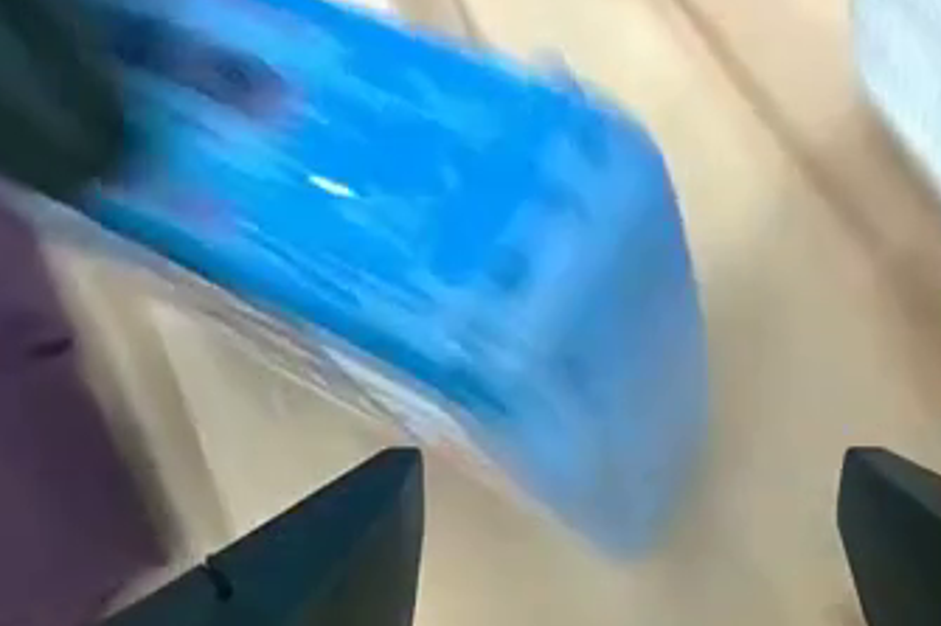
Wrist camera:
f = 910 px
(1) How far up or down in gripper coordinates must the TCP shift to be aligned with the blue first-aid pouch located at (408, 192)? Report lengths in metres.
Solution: The up/down offset of the blue first-aid pouch located at (408, 192) from the tool axis, in the end effector's frame, is 0.034 m up.
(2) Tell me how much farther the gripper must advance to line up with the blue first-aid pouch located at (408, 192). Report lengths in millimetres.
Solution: Around 16 mm to go.
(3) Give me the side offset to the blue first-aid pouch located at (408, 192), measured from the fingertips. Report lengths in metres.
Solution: 0.031 m left to line up with the blue first-aid pouch located at (408, 192).
